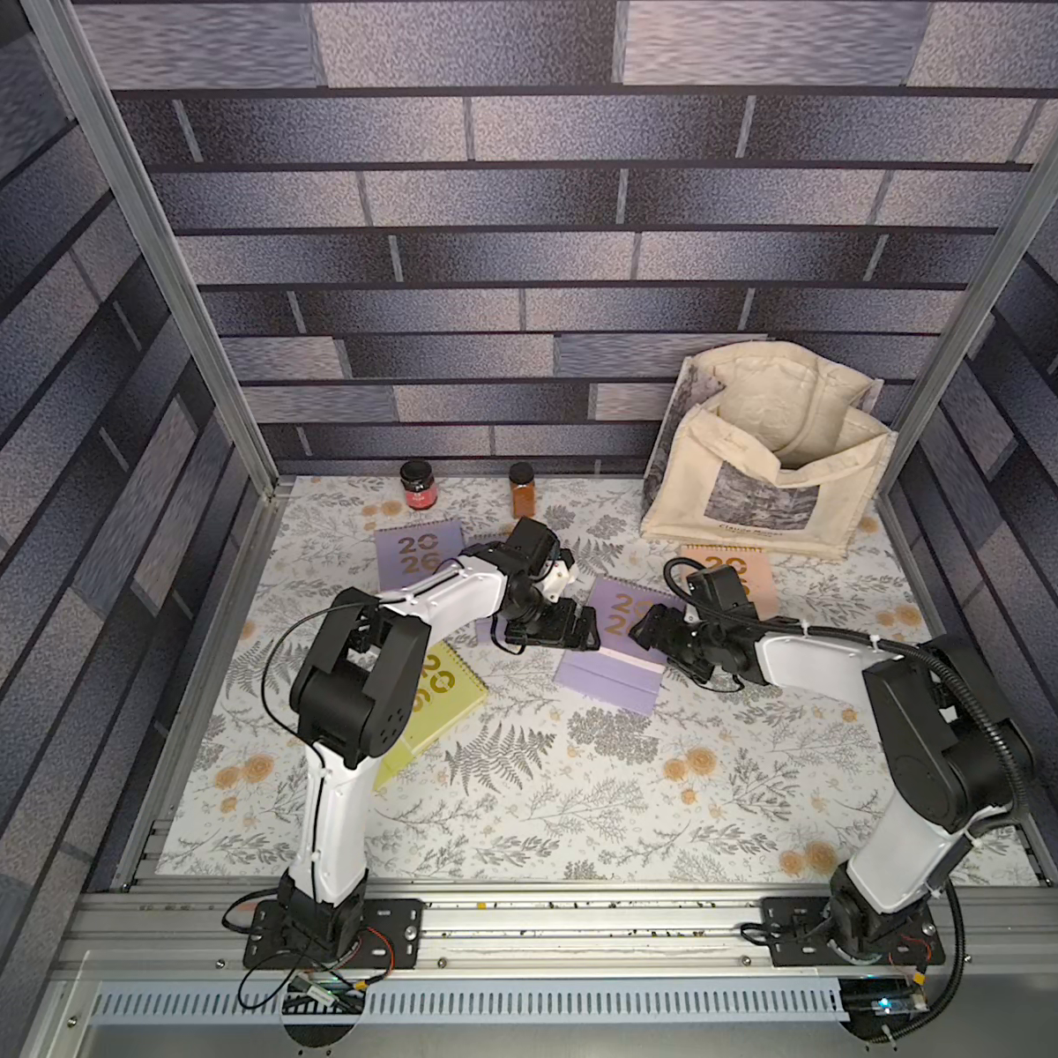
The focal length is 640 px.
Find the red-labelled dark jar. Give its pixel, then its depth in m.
(419, 485), 1.130 m
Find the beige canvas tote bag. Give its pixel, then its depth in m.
(782, 446), 1.122 m
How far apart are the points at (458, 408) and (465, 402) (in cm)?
2.1
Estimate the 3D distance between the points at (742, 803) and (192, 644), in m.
0.86
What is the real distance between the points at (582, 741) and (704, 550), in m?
0.41
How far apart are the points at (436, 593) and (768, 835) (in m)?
0.55
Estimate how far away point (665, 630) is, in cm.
88.1
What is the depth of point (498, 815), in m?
0.84
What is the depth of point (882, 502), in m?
1.27
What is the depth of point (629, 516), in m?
1.18
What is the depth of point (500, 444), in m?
1.22
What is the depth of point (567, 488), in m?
1.23
